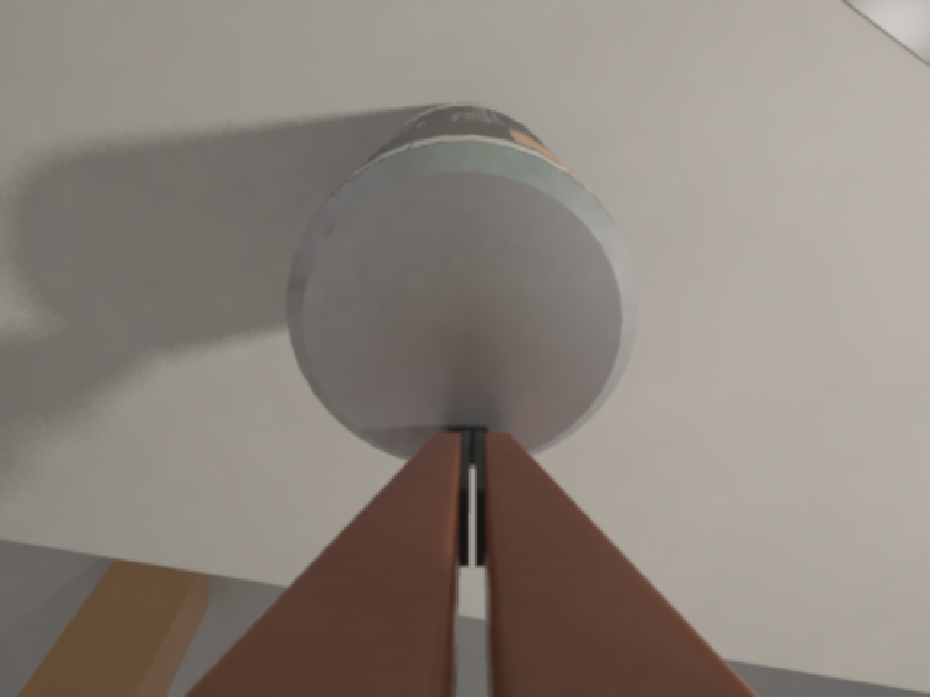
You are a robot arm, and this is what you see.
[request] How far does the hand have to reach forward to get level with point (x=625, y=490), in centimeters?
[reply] 12.6 cm
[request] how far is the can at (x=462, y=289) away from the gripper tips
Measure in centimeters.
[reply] 3.6 cm
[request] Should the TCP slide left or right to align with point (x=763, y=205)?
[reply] Right
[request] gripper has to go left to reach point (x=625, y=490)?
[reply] No
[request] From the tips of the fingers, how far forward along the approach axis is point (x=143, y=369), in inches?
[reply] 4.9 in
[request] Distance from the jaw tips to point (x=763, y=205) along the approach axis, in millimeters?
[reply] 126 mm
